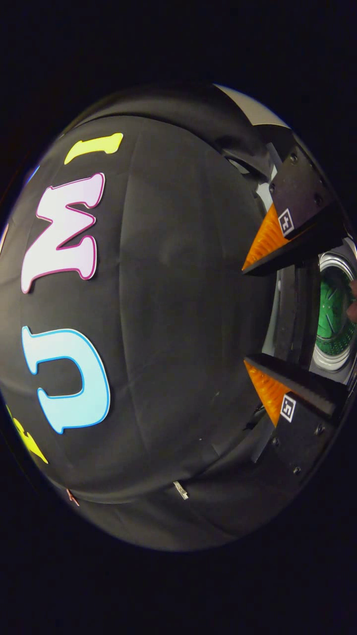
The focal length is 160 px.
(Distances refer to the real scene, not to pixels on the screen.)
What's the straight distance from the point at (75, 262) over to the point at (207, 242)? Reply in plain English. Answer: They're about 46.9 centimetres apart.
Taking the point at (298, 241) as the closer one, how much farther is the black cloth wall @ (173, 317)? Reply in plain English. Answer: Around 39.2 centimetres deeper.
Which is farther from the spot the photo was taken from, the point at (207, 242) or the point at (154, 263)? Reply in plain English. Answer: The point at (207, 242) is more distant.
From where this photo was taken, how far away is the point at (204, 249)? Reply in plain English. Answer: The camera is 51.4 centimetres from the point at (204, 249).
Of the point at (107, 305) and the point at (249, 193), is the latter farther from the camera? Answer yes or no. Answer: yes
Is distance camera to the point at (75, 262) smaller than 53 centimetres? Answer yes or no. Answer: yes
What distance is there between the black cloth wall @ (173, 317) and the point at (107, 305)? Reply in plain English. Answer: Just about 20.7 centimetres.
